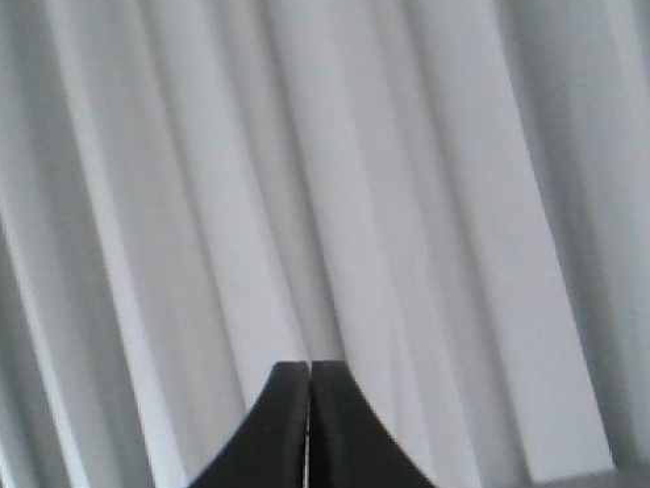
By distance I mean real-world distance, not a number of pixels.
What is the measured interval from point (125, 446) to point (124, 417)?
0.043m

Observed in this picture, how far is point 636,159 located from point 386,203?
0.273 meters

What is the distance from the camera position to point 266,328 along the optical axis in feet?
2.604

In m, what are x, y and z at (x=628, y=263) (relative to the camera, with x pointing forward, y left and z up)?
(0.734, -0.342, -0.022)

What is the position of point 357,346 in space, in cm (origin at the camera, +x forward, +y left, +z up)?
(78.4, -3.9, -12.5)

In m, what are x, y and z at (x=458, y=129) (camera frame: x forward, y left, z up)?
(0.744, -0.153, 0.131)

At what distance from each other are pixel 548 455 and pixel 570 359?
12.0 centimetres

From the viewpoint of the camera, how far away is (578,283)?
30.46 inches

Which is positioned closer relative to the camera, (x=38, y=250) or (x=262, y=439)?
(x=262, y=439)

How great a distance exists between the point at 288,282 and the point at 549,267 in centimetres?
30.9

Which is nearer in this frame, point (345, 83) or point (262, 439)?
point (262, 439)

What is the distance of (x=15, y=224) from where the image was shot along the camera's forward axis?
0.823 metres

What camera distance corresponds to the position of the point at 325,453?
0.277 feet

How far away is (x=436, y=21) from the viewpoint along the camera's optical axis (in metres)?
0.738

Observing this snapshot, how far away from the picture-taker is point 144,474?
88.5 cm

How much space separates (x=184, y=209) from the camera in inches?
32.32

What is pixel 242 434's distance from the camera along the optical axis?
0.087 m

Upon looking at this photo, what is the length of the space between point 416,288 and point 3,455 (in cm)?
60.7

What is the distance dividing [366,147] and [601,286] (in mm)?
318

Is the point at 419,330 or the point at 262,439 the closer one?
the point at 262,439

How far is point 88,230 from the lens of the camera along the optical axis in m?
0.848
